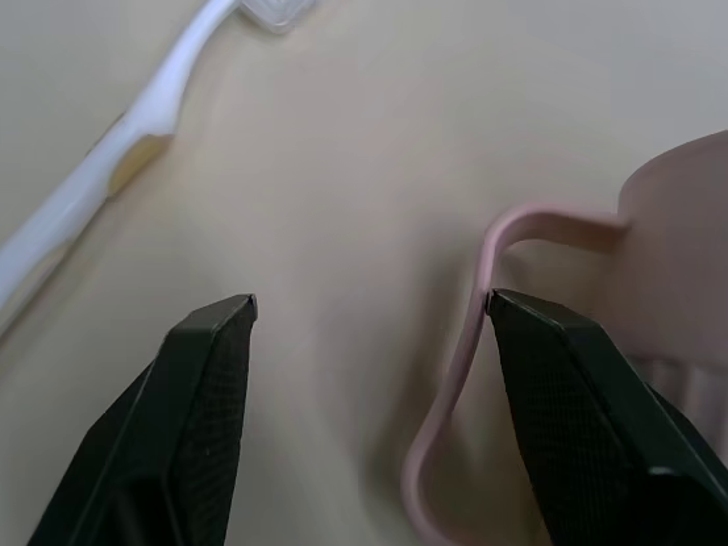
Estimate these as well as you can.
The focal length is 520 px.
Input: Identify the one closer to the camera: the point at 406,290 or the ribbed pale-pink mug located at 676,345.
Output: the ribbed pale-pink mug located at 676,345
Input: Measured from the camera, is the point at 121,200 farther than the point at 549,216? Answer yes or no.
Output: yes
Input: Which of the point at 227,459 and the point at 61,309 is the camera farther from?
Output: the point at 61,309
